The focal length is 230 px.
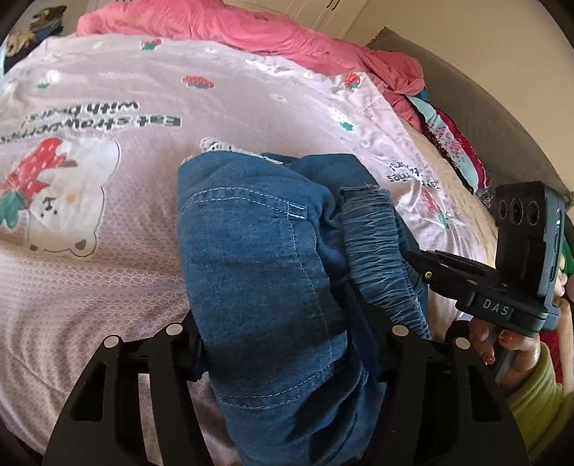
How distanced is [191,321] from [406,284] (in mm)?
115

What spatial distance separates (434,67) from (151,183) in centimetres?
200.9

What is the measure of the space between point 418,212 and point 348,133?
0.209 meters

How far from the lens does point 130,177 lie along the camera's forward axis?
15.4 cm

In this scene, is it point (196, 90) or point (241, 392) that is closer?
point (241, 392)

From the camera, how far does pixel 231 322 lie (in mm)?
81

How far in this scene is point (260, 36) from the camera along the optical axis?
53.8cm

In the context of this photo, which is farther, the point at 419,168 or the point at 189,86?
the point at 419,168

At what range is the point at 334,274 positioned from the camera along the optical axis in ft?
0.386

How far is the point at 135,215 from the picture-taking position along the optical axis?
137mm

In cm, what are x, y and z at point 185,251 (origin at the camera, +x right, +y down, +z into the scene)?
(-4.5, 0.8, 9.3)

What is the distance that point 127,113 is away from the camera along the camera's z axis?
0.188 meters

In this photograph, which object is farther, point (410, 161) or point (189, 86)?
point (410, 161)

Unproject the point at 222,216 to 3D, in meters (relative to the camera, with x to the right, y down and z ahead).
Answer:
(-0.029, -0.007, 0.099)

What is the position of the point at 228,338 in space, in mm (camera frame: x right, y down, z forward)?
(-22, 40, 78)

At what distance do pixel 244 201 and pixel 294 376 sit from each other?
8.1cm

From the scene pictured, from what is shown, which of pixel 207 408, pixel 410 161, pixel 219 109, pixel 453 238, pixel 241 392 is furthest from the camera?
pixel 410 161

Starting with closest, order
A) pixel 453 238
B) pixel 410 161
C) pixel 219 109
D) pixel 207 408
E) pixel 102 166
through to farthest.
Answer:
pixel 207 408, pixel 102 166, pixel 219 109, pixel 453 238, pixel 410 161

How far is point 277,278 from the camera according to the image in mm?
95

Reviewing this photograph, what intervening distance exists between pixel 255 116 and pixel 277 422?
1.088 ft

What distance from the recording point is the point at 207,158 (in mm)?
131

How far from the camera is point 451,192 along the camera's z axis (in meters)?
0.577

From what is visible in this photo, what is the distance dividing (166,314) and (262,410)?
0.078m
